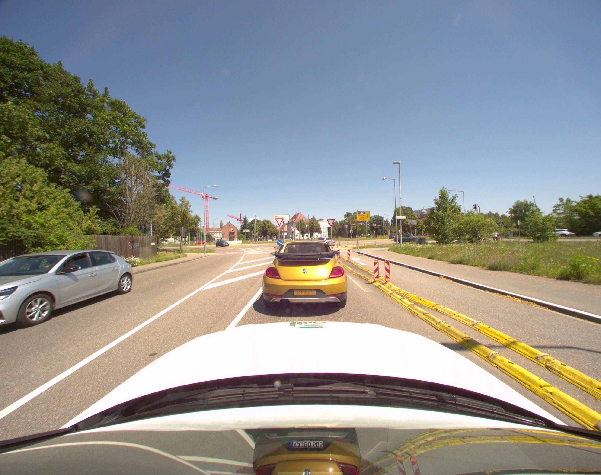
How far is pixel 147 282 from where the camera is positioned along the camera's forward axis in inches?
350

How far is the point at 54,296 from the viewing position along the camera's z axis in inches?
191

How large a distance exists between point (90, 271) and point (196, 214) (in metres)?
32.6

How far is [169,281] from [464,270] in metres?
11.6

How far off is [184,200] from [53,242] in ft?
94.4

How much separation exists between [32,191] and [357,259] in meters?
18.4

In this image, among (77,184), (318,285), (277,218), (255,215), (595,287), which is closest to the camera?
(318,285)

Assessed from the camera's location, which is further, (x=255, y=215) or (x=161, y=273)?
(x=255, y=215)

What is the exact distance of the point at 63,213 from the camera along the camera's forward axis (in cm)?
1228

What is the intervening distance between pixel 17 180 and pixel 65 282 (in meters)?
10.9

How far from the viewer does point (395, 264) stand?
1205 cm

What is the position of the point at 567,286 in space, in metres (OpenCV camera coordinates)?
(6.72, 1.26, 5.75)

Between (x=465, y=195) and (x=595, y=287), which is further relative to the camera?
(x=465, y=195)

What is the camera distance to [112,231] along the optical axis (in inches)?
612

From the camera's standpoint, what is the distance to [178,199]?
121ft

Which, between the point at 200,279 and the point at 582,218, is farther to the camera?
the point at 582,218

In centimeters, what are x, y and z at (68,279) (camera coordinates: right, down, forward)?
(-544, 98, 518)

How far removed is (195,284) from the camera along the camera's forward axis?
8048mm

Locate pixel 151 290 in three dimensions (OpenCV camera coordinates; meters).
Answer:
(-5.04, 1.76, 7.38)

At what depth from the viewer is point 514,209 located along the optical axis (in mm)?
73777

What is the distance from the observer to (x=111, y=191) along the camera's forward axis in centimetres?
1611

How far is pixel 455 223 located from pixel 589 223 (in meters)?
48.3

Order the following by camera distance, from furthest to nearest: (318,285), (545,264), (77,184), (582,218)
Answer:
(582,218) → (77,184) → (545,264) → (318,285)
